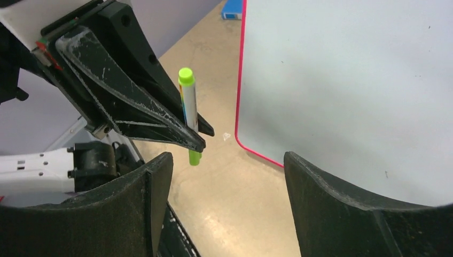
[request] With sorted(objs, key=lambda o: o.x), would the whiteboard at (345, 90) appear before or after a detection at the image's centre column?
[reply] After.
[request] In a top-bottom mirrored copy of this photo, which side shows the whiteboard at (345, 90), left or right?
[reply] Right.
